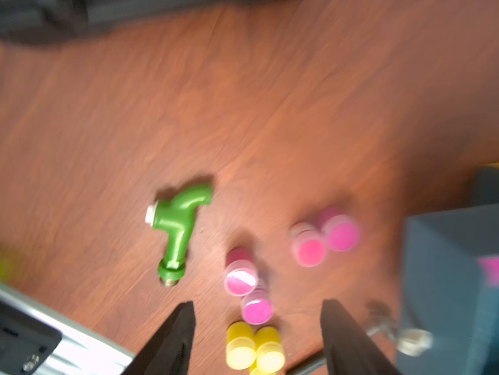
Query: Is the fingertip distance to the green pipe fitting at (170, 216) shorter than 0.085 metres?
Result: no
Query: Teleop check — nudging the hand 0.13 metres forward, would it still be short of the pink can at (241, 273)?
Result: no
Query: How should I move, left or right, to get my gripper in line with the pink can at (241, 273)?
Result: left
